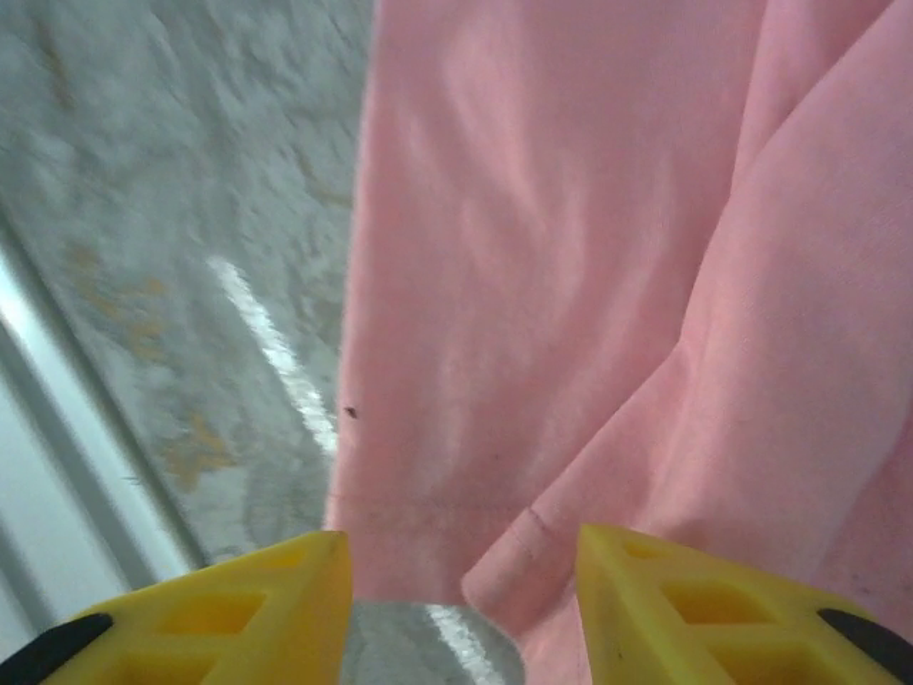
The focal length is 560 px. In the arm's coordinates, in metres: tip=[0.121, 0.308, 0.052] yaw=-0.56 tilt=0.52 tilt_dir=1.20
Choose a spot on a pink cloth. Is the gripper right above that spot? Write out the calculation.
Pink cloth: at (632, 277)
Spot straight below the gripper: (480, 505)
Offset right in the picture ≈ 0.035 m
Offset up in the picture ≈ 0.051 m
Picture right, in the arm's axes = (cos(yaw), sin(yaw)) = (cos(-0.56), sin(-0.56)) = (0.847, -0.531)
Picture up, in the arm's axes = (-sin(yaw), cos(yaw)) = (0.531, 0.847)
Move = offset right × picture right + offset up × picture up = 0.035 × (0.847, -0.531) + 0.051 × (0.531, 0.847) = (0.057, 0.025) m
New position = tip + move = (0.121, 0.308) + (0.057, 0.025) = (0.178, 0.333) m
Distance to move = √(0.057² + 0.025²) = 0.062 m
Lined up (within 0.02 m)? 0.062 ≥ 0.02, so no
